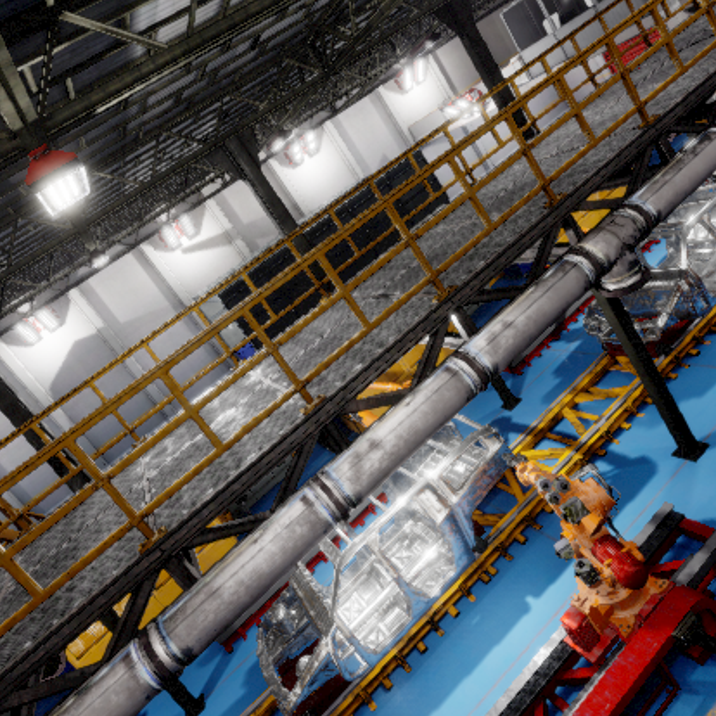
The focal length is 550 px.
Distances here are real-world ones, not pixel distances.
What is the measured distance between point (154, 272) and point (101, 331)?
151 inches

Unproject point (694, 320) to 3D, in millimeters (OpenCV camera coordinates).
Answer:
(6026, -726, 10256)

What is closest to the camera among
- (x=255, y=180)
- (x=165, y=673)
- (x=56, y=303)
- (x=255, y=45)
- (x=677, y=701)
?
(x=165, y=673)

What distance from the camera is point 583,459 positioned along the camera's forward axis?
30.0 feet

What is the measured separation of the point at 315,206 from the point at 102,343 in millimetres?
13259

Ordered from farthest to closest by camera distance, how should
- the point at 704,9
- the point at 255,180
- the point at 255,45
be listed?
the point at 255,180 → the point at 255,45 → the point at 704,9

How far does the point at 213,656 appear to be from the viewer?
1067cm

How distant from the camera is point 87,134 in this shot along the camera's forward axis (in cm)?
1008

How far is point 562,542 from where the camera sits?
6713mm

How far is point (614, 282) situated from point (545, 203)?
1326mm

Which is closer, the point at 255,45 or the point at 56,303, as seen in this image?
the point at 255,45

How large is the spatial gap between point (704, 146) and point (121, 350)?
25443 millimetres

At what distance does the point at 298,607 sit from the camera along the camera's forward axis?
29.5 ft

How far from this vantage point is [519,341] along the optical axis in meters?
6.17

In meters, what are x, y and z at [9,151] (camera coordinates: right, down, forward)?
(-3.58, -2.13, 5.33)

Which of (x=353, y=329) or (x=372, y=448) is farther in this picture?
(x=353, y=329)

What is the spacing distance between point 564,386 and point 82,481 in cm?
1080

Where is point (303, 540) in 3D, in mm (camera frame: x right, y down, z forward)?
(-529, 1681, 5355)

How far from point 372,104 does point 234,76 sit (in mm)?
19870

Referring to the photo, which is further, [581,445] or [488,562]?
[581,445]

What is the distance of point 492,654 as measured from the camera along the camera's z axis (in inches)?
296

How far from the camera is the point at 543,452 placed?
386 inches

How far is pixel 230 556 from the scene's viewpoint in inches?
210
